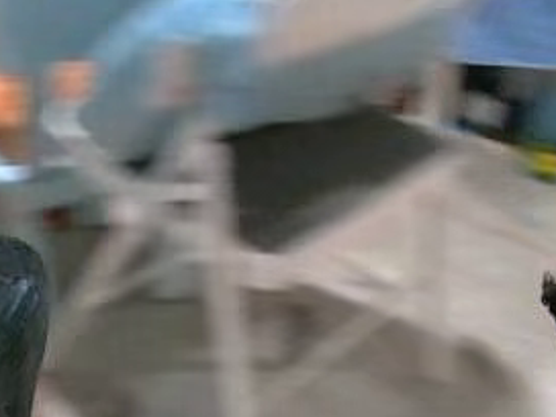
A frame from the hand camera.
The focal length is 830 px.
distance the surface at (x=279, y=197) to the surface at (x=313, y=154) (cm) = 9.9
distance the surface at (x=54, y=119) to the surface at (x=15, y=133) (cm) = 5.8
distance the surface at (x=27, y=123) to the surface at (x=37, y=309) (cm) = 96.9
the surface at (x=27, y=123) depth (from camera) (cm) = 101.3
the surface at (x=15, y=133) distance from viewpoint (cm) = 103.7
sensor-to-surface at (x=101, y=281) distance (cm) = 95.3
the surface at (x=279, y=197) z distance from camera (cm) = 85.8
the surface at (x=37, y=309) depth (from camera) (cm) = 9.4
